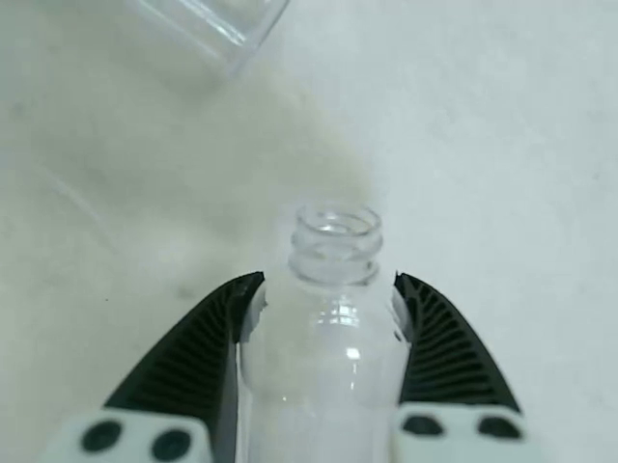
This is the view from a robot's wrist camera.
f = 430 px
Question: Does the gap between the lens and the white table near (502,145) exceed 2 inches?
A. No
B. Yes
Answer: B.

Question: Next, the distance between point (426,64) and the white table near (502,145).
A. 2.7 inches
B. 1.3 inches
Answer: B.

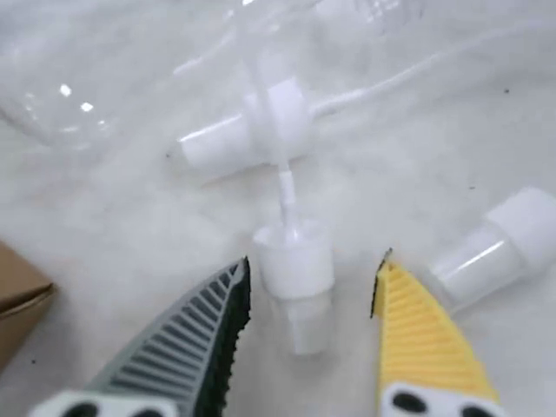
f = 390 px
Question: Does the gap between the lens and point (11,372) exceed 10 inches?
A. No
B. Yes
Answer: A.

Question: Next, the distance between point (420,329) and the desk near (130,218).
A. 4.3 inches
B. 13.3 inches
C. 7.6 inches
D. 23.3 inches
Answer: A.

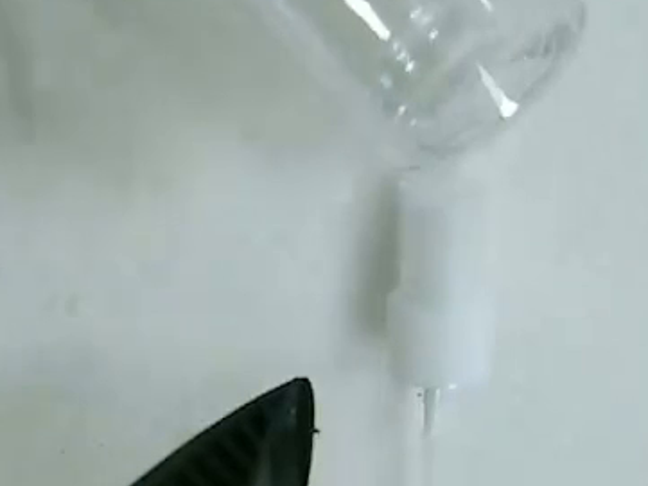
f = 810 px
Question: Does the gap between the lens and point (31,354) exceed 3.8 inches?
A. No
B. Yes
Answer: B.

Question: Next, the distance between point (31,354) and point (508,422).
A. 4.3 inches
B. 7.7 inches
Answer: A.

